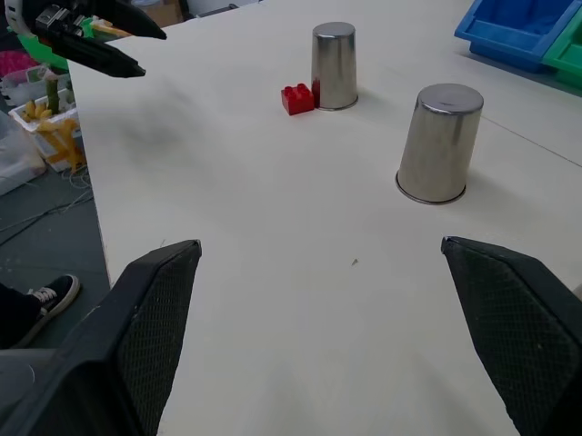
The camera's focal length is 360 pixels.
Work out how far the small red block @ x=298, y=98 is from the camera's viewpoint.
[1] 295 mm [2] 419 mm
[2] 419 mm
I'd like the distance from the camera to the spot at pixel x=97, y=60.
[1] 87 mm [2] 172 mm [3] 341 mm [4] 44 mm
[3] 341 mm
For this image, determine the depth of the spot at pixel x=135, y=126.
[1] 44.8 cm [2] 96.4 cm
[1] 44.8 cm
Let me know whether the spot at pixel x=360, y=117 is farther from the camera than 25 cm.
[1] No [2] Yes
[2] Yes
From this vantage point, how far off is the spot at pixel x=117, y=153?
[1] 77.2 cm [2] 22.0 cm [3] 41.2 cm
[3] 41.2 cm
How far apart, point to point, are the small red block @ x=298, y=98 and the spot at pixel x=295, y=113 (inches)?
0.7 in
